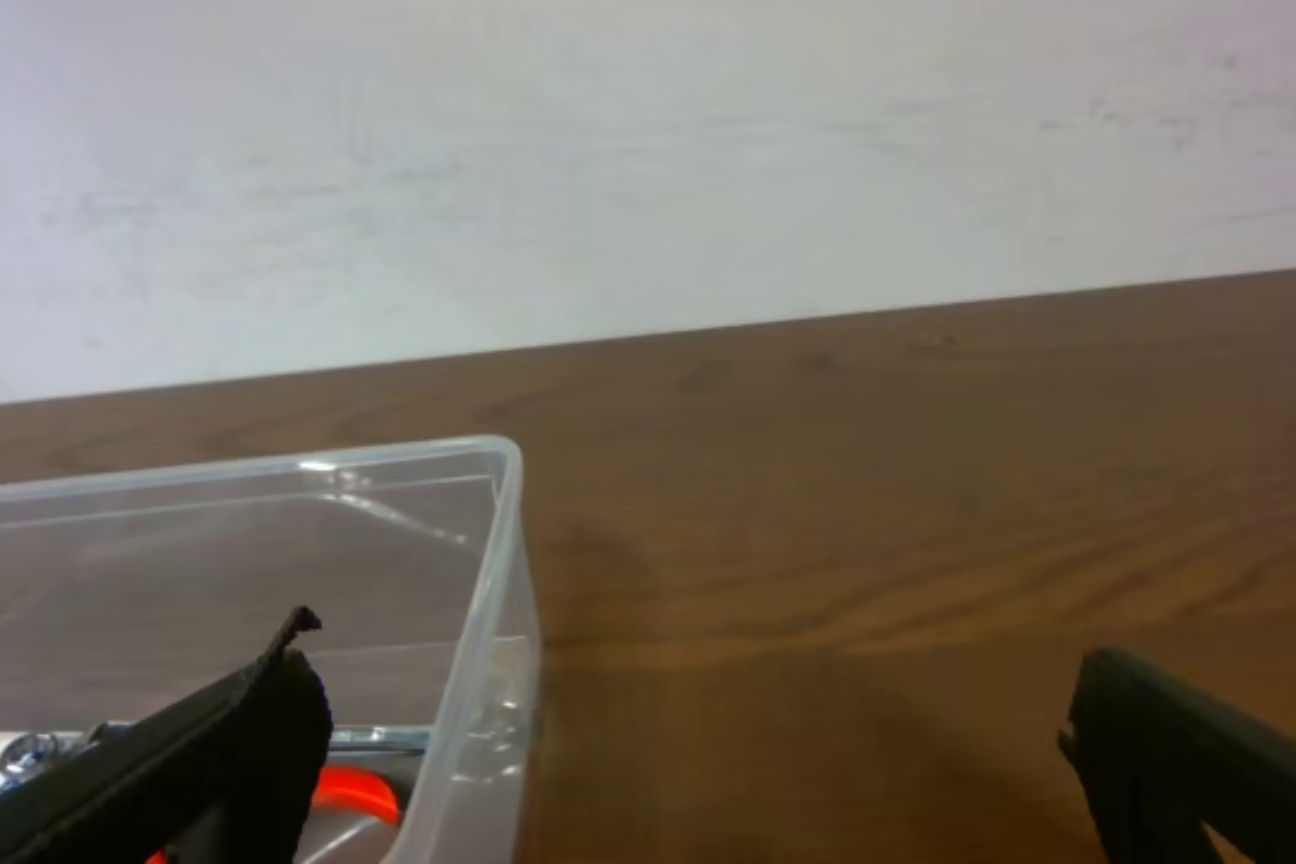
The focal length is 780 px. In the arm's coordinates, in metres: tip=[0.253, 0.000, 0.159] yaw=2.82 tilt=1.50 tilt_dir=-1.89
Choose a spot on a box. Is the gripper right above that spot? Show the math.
Box: pixel (118, 584)
Spot straight below the gripper: below the image
Error right in the image: about -0.257 m
Error up in the image: about 0.185 m
Image right, in the arm's axes = (cos(yaw), sin(yaw)) = (cos(2.82), sin(2.82)) = (-0.949, 0.316)
Image up, in the arm's axes = (-sin(yaw), cos(yaw)) = (-0.316, -0.949)
Move = error right * image right + error up * image up = -0.257 * (-0.949, 0.316) + 0.185 * (-0.316, -0.949) = (0.185, -0.257) m
New position = tip + move = (0.253, 0.000) + (0.185, -0.257) = (0.438, -0.257) m
Length of the move = sqrt(0.185^2 + (-0.257)^2) = 0.317 m
Lined up (within 0.02 m)? 0.317 >= 0.02, so no
